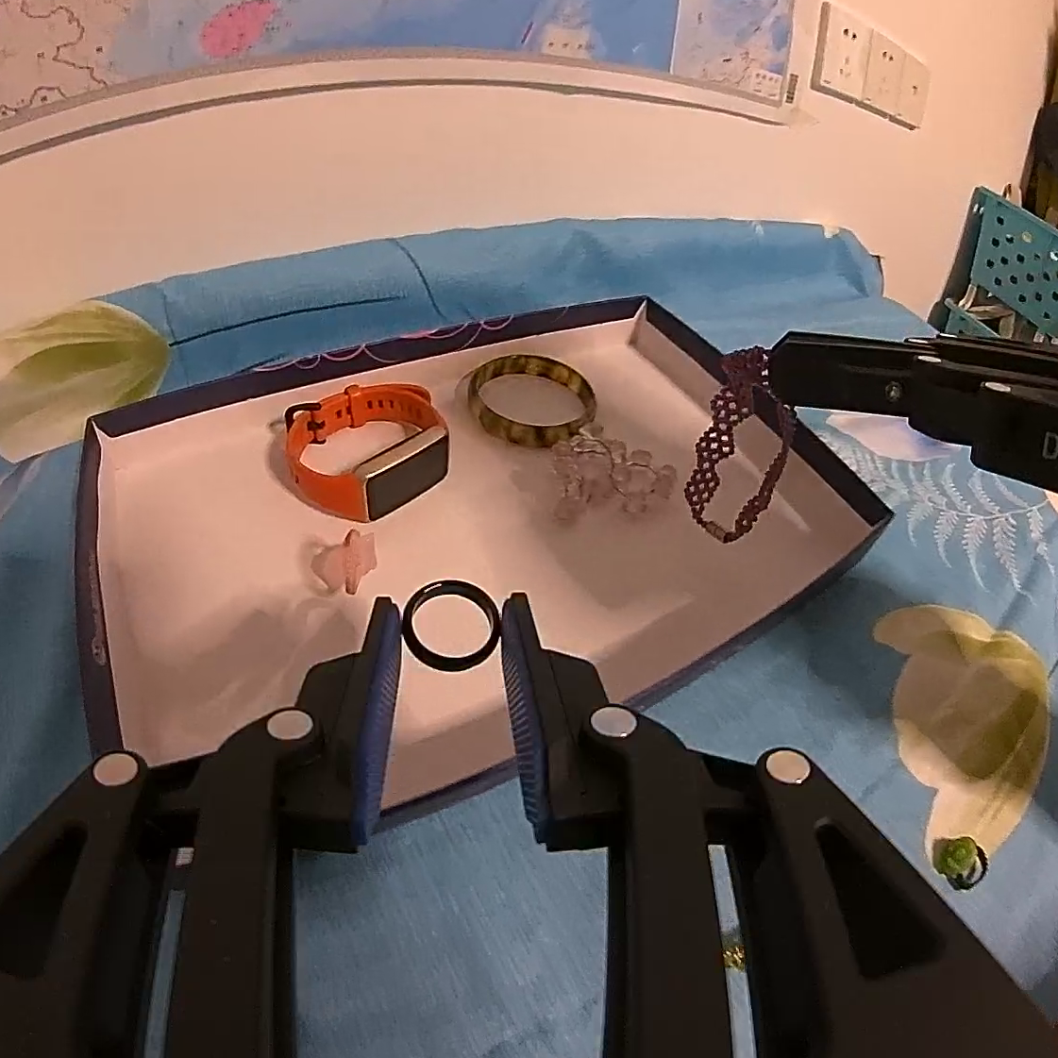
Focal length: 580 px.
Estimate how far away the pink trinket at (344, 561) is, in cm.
20.8
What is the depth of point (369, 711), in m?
0.085
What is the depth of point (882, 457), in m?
0.269
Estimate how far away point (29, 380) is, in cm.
25.3
